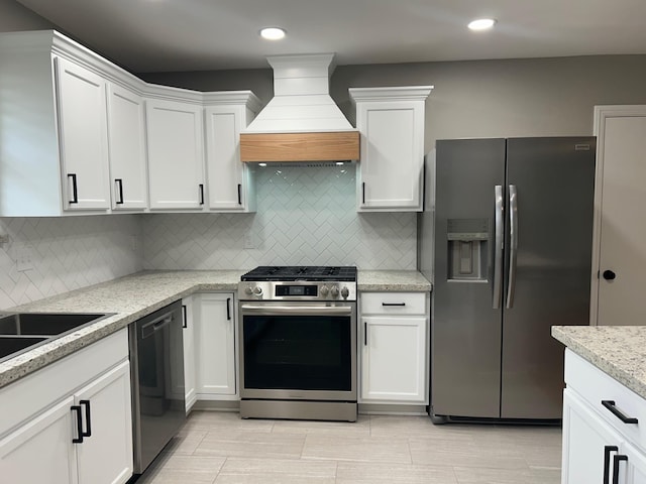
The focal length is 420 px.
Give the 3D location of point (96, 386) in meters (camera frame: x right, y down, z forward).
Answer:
(-0.97, 0.62, 1.78)

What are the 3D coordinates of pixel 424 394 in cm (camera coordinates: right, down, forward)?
(70, 106, 288)

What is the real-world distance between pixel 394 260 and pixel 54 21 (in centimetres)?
280

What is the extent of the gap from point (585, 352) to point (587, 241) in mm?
1506

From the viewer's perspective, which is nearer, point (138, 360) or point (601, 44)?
point (138, 360)

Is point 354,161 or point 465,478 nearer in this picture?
point 465,478

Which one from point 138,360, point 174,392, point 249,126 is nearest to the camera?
point 138,360

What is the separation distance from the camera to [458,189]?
2.65 meters

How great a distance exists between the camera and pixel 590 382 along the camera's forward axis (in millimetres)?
1369

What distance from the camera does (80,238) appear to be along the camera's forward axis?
2705mm

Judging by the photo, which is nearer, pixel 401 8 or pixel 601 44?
pixel 401 8

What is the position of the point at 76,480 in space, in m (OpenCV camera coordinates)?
(-0.98, 0.95, 1.66)

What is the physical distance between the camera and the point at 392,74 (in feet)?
10.8

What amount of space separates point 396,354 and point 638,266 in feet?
6.62

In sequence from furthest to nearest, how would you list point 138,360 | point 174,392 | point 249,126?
point 249,126 → point 174,392 → point 138,360

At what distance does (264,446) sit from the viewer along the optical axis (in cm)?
259

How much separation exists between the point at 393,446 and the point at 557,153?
2.08 m

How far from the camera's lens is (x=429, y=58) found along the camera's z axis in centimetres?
319

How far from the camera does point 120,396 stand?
6.47 ft

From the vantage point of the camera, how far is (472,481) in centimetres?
223

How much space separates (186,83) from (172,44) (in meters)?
0.59

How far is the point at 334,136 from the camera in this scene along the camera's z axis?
2936mm

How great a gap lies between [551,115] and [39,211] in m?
3.48
